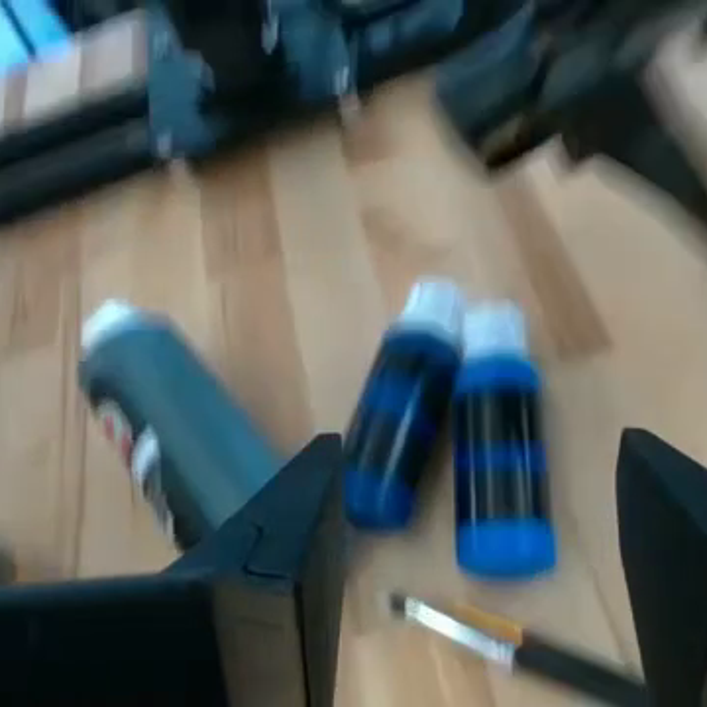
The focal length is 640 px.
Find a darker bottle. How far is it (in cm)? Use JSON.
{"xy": [179, 442], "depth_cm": 23.0}
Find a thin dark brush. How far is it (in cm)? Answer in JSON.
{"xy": [566, 666], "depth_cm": 20.7}
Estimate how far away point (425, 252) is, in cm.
31.0
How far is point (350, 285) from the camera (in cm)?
31.1
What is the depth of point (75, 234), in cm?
38.0
